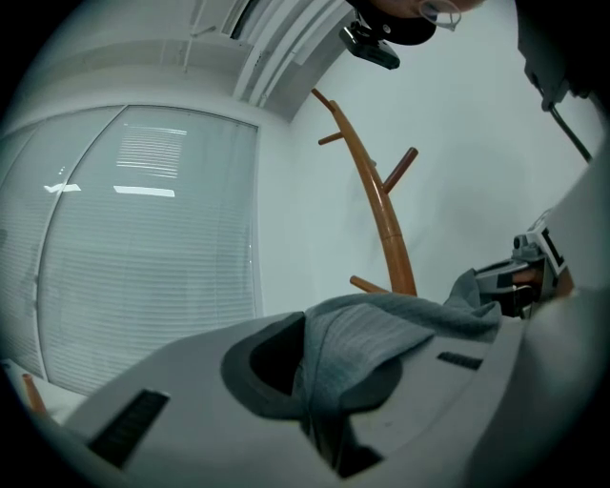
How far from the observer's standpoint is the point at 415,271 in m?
0.347

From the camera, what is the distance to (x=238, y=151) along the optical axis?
0.742 m

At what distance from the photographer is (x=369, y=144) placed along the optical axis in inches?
19.14

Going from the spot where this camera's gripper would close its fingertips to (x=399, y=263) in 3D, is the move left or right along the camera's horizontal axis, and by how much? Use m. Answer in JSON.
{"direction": "right", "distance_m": 0.113}

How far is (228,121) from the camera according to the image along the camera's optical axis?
30.20 inches

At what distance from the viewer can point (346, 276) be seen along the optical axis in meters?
0.546

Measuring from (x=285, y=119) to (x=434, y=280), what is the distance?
5.330 ft

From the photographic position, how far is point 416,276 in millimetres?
343

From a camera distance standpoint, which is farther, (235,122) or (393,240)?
(235,122)

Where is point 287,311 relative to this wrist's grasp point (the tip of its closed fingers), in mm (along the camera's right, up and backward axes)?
(-87, -238, -468)

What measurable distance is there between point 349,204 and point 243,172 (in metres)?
0.596

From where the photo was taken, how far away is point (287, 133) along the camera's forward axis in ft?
3.453

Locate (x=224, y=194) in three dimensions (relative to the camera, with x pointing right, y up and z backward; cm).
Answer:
(-39.1, 23.2, -61.8)

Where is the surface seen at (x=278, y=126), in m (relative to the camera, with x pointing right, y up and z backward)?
(-0.234, 1.011, -1.030)

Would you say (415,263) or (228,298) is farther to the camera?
(228,298)

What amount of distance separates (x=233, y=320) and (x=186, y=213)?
47.3 centimetres

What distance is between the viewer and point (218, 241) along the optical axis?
1.788 feet

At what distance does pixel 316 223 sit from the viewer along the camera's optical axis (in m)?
0.712

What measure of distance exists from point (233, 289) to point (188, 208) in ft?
1.297

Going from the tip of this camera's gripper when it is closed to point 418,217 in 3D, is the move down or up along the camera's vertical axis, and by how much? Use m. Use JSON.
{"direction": "up", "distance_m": 0.127}

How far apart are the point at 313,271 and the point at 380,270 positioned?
35.3 cm

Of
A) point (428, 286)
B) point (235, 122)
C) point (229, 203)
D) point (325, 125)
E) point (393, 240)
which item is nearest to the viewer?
point (393, 240)

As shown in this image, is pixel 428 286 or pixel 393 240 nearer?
pixel 393 240

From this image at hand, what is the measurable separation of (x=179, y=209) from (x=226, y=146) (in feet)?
1.630

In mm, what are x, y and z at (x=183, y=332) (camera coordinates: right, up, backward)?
(-426, -311, -362)

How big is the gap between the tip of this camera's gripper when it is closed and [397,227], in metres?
0.162

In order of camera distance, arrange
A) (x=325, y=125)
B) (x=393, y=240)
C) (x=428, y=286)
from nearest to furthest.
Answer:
1. (x=393, y=240)
2. (x=428, y=286)
3. (x=325, y=125)
